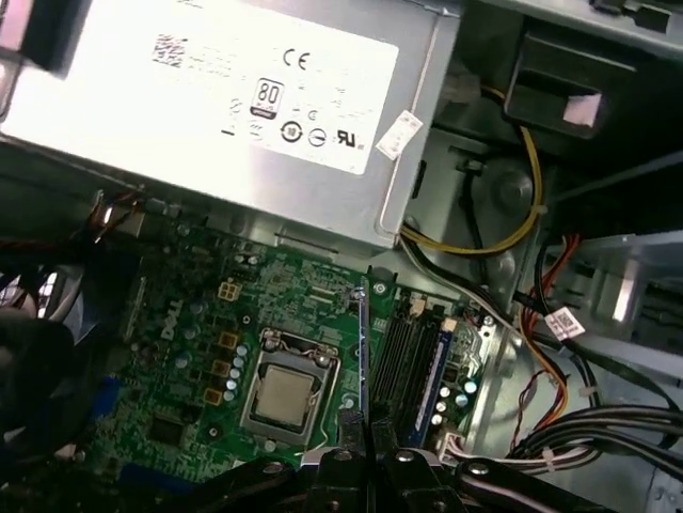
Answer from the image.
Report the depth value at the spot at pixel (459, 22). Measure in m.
0.133
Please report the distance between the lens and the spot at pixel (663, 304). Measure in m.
0.276
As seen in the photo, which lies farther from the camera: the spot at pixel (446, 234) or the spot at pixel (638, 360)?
spot at pixel (446, 234)
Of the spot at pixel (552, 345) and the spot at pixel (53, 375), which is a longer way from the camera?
spot at pixel (552, 345)
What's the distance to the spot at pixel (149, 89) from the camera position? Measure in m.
0.132
